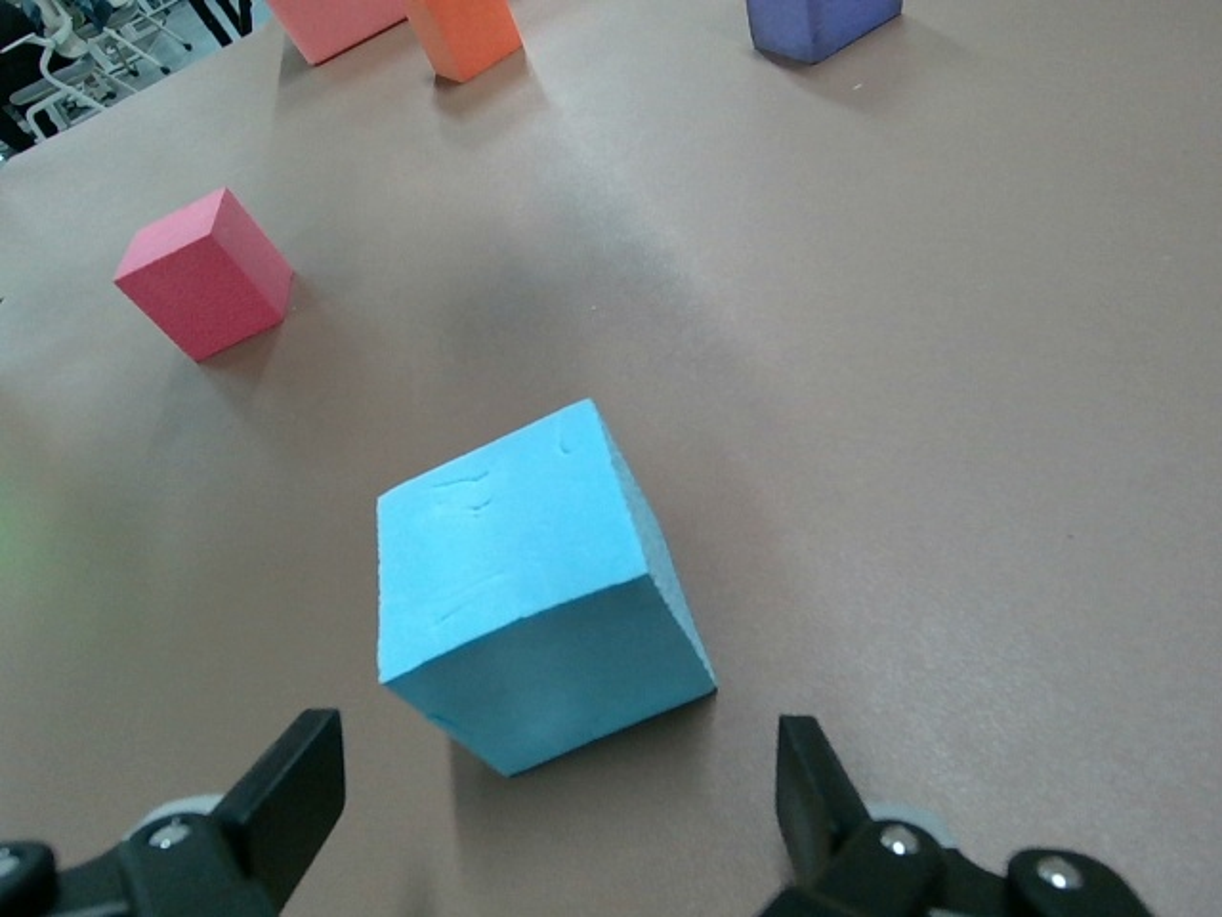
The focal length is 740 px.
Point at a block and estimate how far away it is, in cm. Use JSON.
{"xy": [537, 583], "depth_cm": 16.0}
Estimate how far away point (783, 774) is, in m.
0.14
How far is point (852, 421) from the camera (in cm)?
23.6
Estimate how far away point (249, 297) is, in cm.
40.4
